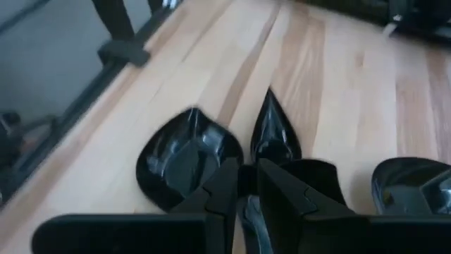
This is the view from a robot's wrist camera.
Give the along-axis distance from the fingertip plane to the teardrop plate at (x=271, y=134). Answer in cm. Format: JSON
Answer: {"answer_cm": 11.4}
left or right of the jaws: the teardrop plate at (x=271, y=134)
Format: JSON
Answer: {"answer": "right"}
